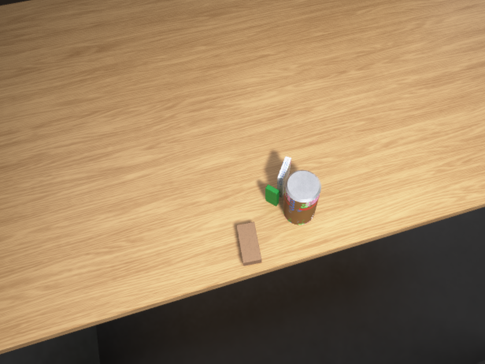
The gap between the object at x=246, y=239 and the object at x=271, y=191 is 5.9 cm.
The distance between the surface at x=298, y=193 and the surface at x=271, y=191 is 8.3 cm.
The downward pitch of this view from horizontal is 63°.
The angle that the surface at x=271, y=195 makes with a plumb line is 1°.
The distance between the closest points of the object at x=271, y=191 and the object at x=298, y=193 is 1.2 cm.
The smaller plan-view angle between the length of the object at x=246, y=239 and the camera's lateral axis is 80°.
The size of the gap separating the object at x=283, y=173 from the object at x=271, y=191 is 1.1 cm.
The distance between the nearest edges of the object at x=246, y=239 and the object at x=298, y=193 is 6.4 cm.
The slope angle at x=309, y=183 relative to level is 0°.
